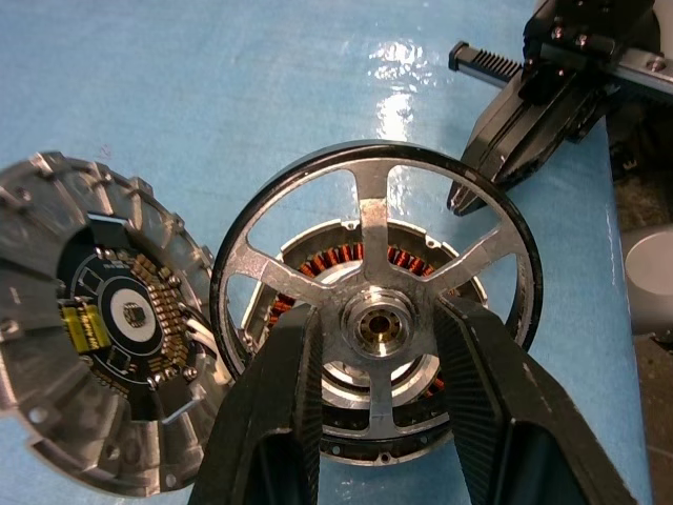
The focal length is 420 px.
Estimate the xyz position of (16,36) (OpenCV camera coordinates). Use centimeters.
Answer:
(-21.3, -14.5, 27.2)

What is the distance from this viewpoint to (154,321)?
0.394ft

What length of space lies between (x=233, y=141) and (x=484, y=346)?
0.20 metres

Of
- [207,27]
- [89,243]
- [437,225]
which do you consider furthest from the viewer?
[207,27]

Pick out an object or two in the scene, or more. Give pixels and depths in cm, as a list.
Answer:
- lid (96, 368): 9.7 cm
- spoked rotor (375, 225): 9.4 cm

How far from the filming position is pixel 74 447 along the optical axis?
0.08 m

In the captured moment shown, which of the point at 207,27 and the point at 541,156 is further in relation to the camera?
the point at 207,27

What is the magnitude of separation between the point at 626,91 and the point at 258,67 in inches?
7.72

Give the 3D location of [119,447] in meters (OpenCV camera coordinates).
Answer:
(-0.049, 0.043, 0.091)

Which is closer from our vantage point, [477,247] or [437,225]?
[477,247]

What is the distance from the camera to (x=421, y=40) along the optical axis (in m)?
0.27

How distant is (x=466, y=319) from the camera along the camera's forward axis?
0.268 feet

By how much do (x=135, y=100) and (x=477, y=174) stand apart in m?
0.23

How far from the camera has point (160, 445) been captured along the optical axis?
0.10 meters

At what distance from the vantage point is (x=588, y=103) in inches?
6.77

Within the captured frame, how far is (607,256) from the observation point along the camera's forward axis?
0.20 metres

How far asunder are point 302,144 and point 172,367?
0.15 metres

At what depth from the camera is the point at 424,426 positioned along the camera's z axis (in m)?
0.11
